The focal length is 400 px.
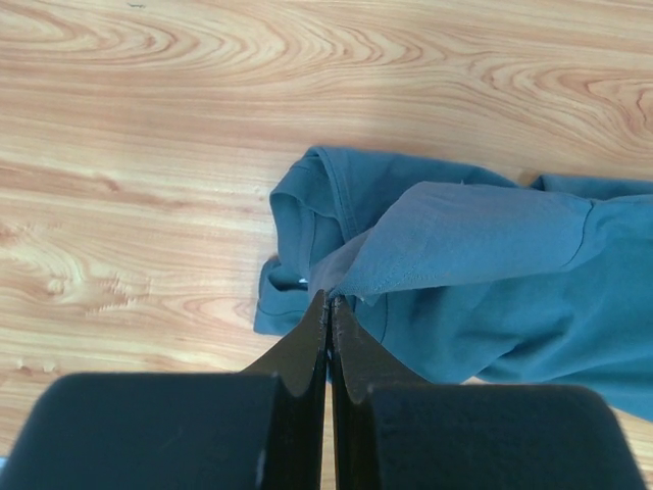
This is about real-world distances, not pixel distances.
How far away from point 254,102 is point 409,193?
152mm

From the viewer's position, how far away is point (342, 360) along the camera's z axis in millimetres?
84

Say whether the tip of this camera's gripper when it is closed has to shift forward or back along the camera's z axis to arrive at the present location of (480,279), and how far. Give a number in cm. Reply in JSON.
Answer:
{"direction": "forward", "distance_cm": 7.4}

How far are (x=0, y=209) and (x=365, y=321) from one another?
311 millimetres

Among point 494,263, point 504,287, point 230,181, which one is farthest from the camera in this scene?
point 230,181

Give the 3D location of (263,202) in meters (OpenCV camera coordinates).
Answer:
(-0.055, -0.036, 0.316)

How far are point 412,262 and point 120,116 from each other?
26.0 centimetres

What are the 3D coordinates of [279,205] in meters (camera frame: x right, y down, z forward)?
(-0.041, -0.032, 0.300)

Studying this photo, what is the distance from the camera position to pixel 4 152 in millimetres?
316

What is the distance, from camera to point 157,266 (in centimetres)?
32.7

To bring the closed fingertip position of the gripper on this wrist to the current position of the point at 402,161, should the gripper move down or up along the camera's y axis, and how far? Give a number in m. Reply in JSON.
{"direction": "up", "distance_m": 0.085}

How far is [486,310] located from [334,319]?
0.207 metres

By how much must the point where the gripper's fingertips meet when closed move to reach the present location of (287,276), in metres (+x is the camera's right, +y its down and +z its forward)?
(-0.034, 0.001, 0.152)

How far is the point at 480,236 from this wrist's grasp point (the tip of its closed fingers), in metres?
0.110

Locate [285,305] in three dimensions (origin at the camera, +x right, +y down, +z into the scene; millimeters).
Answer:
(-36, 43, 297)

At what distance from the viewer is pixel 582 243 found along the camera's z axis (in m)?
0.266

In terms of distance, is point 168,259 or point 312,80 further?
point 168,259

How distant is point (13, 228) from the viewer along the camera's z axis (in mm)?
326

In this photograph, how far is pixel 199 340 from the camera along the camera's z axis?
0.335 meters

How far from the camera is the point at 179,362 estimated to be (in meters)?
0.339

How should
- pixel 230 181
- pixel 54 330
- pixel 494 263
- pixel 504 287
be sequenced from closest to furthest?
pixel 494 263
pixel 504 287
pixel 230 181
pixel 54 330

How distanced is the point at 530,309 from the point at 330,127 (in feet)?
0.658

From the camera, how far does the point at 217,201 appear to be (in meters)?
0.317

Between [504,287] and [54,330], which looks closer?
[504,287]

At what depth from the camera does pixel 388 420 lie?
0.102ft

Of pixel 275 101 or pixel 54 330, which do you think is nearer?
pixel 275 101

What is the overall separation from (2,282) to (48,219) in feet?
0.230
